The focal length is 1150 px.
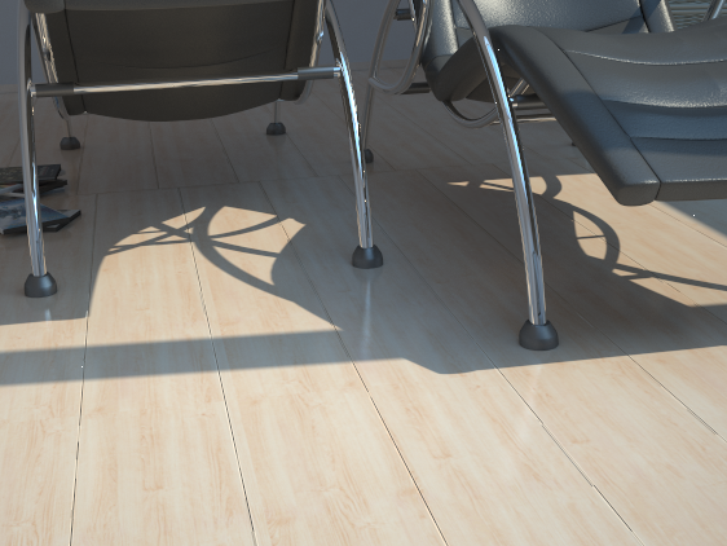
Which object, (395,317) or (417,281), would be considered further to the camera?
(417,281)

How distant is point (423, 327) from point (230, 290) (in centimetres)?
50

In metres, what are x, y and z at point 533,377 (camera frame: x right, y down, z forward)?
(0.30, 0.19, 2.06)

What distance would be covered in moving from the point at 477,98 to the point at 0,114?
2.75m

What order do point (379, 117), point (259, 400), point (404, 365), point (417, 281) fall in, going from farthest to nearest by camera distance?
point (379, 117), point (417, 281), point (404, 365), point (259, 400)

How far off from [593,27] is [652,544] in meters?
1.95

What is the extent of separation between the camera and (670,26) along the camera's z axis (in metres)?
3.14

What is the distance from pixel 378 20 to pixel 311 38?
115 inches

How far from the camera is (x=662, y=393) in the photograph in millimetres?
1974

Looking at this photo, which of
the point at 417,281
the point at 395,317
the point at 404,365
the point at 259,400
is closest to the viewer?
the point at 259,400

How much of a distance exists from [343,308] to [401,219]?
72cm

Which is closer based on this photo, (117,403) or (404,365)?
(117,403)

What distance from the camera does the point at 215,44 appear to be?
9.49ft

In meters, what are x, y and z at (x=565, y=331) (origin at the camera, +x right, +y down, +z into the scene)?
(0.40, 0.12, 2.27)

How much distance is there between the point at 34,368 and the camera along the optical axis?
7.08 ft

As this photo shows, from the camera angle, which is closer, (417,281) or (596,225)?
(417,281)

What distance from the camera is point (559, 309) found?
239 cm

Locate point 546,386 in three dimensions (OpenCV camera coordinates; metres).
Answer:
(0.32, 0.20, 2.02)

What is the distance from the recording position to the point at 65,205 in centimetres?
338

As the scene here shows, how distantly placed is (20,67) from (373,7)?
10.9ft

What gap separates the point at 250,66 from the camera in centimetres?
304

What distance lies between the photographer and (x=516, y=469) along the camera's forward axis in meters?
1.72

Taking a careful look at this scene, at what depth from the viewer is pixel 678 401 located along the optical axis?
1941 mm
